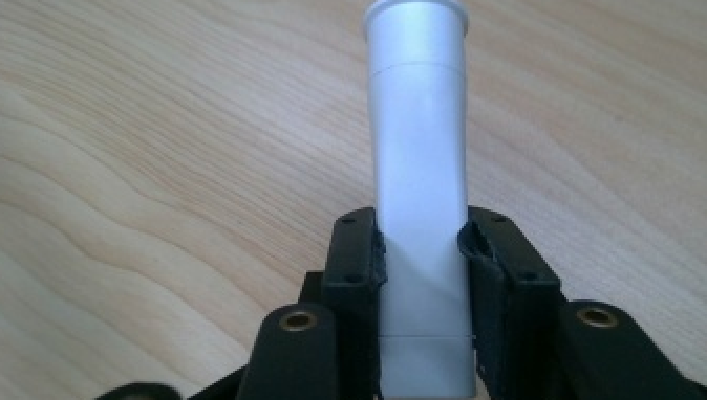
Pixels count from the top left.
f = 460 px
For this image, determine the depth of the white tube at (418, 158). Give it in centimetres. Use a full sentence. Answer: Measured from the camera, the white tube at (418, 158) is 9.6 centimetres away.
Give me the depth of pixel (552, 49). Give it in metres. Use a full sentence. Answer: The distance between the lens and pixel (552, 49) is 0.181 metres.
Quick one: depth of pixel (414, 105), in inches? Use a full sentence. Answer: Pixel (414, 105) appears at a camera distance of 3.8 inches.
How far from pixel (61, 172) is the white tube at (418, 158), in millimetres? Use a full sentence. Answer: The white tube at (418, 158) and pixel (61, 172) sit about 149 millimetres from each other.
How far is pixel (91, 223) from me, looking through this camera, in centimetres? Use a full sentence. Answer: Along the camera's viewing axis, pixel (91, 223) is 16.9 centimetres out.
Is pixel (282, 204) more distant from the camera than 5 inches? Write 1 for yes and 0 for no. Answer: 1
